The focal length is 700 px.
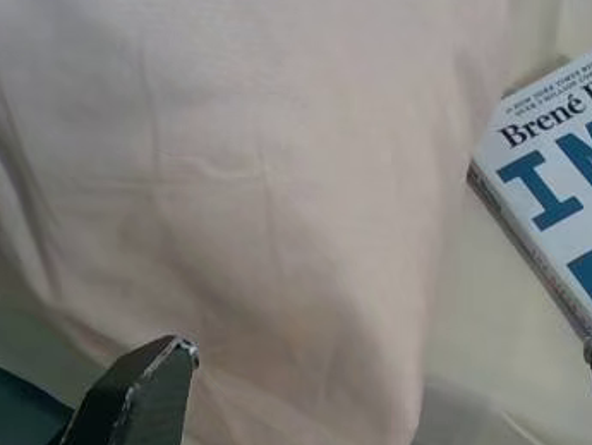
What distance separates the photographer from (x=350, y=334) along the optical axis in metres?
0.216

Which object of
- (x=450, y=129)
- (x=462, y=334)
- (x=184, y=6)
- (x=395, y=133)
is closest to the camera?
(x=184, y=6)

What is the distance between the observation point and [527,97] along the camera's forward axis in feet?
1.220

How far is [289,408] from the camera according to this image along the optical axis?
9.03 inches

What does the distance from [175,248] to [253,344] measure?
4.0 centimetres

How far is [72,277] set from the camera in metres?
0.227

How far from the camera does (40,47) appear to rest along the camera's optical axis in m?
0.199

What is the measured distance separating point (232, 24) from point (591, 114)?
0.745 ft

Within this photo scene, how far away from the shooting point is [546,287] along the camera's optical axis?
0.323 metres

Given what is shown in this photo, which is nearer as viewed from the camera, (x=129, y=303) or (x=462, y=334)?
(x=129, y=303)

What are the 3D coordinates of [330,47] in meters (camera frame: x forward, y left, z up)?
(0.228, -0.011, 0.055)

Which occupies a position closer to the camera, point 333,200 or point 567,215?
point 333,200

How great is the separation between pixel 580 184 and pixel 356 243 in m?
0.178

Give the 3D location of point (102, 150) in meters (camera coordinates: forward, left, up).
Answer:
(0.206, 0.055, 0.020)

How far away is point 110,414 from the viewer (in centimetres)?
8.3

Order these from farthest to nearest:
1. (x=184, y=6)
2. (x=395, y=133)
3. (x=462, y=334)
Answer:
(x=462, y=334), (x=395, y=133), (x=184, y=6)

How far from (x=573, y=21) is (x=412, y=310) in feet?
1.009

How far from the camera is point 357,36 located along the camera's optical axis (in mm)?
237

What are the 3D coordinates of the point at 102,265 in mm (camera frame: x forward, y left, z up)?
(223, 61, -14)

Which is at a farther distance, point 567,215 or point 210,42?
point 567,215

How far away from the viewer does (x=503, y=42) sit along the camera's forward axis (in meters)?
0.333

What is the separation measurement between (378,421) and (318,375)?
2.5 cm

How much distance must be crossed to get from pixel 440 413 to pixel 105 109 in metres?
0.189
